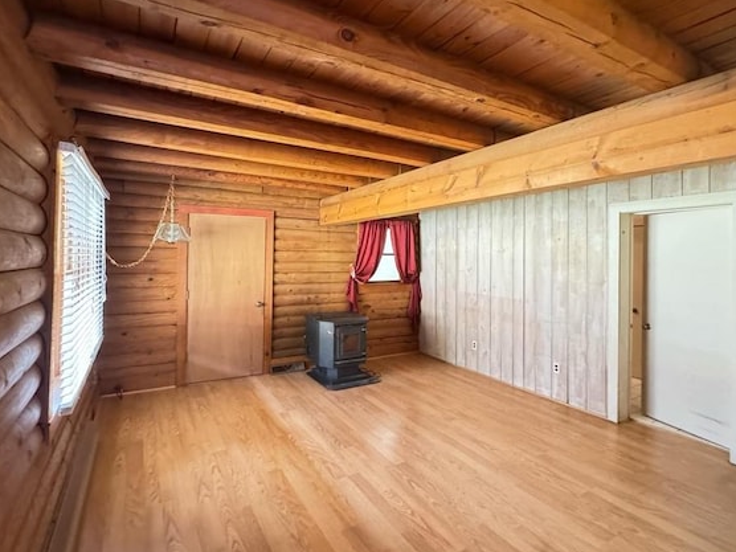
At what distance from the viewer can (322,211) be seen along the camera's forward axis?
5.02 meters

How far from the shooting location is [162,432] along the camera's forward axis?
322 centimetres

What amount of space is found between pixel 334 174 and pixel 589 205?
99.2 inches

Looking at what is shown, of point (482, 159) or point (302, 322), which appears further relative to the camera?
point (302, 322)

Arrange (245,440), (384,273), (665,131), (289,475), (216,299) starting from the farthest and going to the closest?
(384,273) → (216,299) → (245,440) → (289,475) → (665,131)

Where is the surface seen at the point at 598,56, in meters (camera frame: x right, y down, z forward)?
(0.90, -0.86, 1.43)

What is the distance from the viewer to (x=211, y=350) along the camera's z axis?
178 inches

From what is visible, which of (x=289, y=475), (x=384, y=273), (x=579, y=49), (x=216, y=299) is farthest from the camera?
(x=384, y=273)

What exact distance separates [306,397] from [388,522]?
2045mm

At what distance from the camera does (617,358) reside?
338 cm

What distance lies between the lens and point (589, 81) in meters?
1.99

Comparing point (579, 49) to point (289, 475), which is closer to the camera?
point (579, 49)

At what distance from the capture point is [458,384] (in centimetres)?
444

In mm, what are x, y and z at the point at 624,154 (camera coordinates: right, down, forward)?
(1362, -651, 1971)

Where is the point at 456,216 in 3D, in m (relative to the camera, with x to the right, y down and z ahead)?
(1.21, -0.83, 5.12)

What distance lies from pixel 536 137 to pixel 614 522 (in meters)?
2.28

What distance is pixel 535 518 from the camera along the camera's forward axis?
218 cm

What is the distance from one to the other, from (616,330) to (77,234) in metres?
4.20

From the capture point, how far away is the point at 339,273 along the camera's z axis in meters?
5.35

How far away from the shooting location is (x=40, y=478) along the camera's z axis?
179 cm

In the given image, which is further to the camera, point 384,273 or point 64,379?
point 384,273

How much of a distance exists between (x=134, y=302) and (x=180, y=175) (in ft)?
4.80

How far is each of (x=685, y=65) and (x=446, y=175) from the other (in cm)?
157
